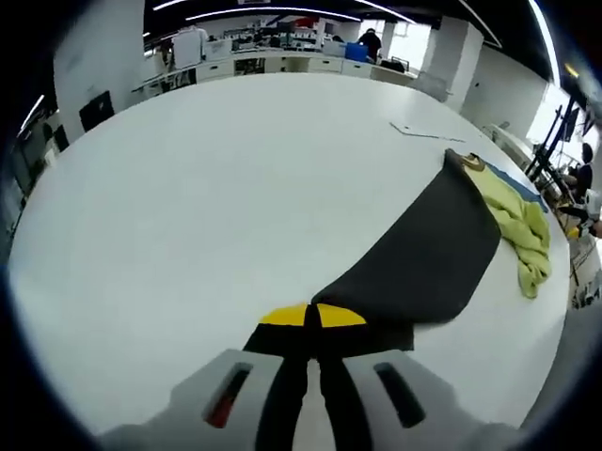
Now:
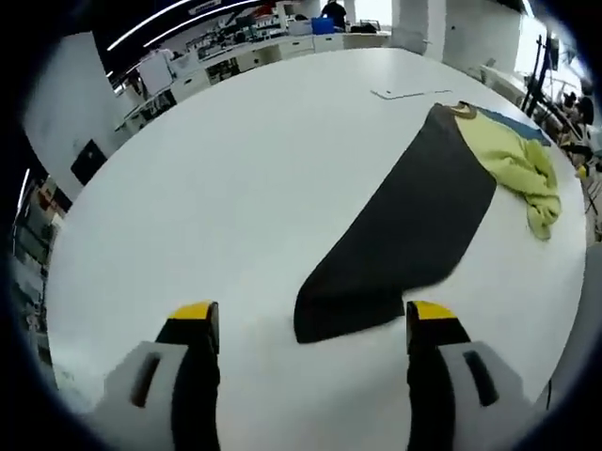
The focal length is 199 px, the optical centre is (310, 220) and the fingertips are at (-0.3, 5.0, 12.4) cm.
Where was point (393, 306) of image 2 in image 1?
[402, 338]
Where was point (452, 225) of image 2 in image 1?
[460, 268]
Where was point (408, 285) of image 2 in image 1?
[417, 319]
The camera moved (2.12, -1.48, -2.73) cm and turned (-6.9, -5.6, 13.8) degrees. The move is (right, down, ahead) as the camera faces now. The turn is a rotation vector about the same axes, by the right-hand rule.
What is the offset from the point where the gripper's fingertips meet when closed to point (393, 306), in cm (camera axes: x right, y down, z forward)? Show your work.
Same point in image 1: (402, 338)
Lens distortion: too large to triangulate
Depth by eye ≈ 14.2 cm
Right of the camera ≈ 6.8 cm
Down from the camera ≈ 7.1 cm
From the fingertips = (right, down, depth) - fingertips = (6.8, 7.1, 14.2) - (-0.3, 5.0, 12.4) = (7.1, 2.1, 1.8) cm
Would closing now pinch that exact spot? no
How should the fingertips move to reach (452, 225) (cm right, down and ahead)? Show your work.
Same point in image 1: (460, 268)
Lens distortion: too large to triangulate
Depth by eye ≈ 17.1 cm
Right of the camera ≈ 15.0 cm
Down from the camera ≈ 0.6 cm
From the fingertips = (right, down, depth) - fingertips = (15.0, 0.6, 17.1) - (-0.3, 5.0, 12.4) = (15.3, -4.4, 4.7) cm
Would closing now pinch that exact spot? no
